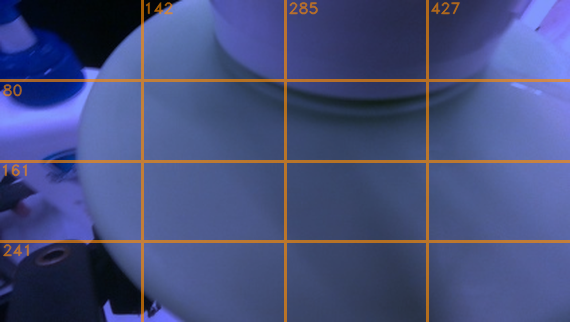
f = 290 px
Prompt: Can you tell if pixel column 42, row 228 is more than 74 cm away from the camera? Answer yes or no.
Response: No

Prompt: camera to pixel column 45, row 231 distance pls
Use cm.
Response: 31.5 cm

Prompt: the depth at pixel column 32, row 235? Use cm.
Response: 30.7 cm

